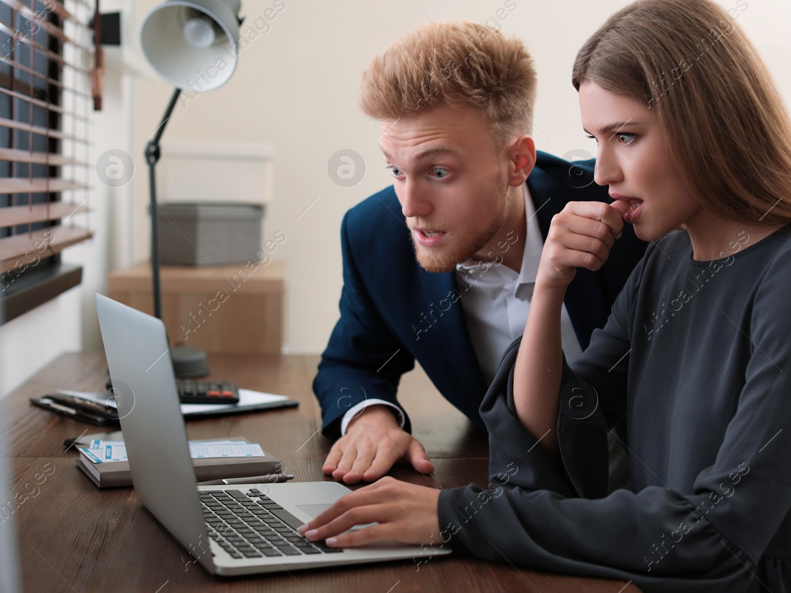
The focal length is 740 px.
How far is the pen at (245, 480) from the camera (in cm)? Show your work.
Edge pixels: (197, 483), (293, 477)
Physical size parallel to the image plane ≈ 13.0 cm
Size in the image = sqrt((293 - 197)^2 + (483 - 477)^2) = 96 px
Distance from the camera = focal length * physical size / size in the image = 740 * 13.0 / 96 = 100.2 cm
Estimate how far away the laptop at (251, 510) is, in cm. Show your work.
Edge pixels: (98, 295), (427, 555)
Physical size parallel to the image plane ≈ 42.7 cm
Size in the image = sqrt((427 - 98)^2 + (555 - 295)^2) = 419 px
Distance from the camera = focal length * physical size / size in the image = 740 * 42.7 / 419 = 75.4 cm
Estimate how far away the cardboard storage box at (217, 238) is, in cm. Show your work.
Edge pixels: (157, 234), (261, 234)
Physical size parallel to the image plane ≈ 35.7 cm
Size in the image = 261 - 157 = 104 px
Distance from the camera = focal length * physical size / size in the image = 740 * 35.7 / 104 = 254.0 cm
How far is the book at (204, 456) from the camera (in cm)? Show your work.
Edge pixels: (78, 466), (273, 456)
Physical size parallel to the image plane ≈ 26.9 cm
Size in the image = sqrt((273 - 78)^2 + (466 - 456)^2) = 195 px
Distance from the camera = focal length * physical size / size in the image = 740 * 26.9 / 195 = 102.1 cm
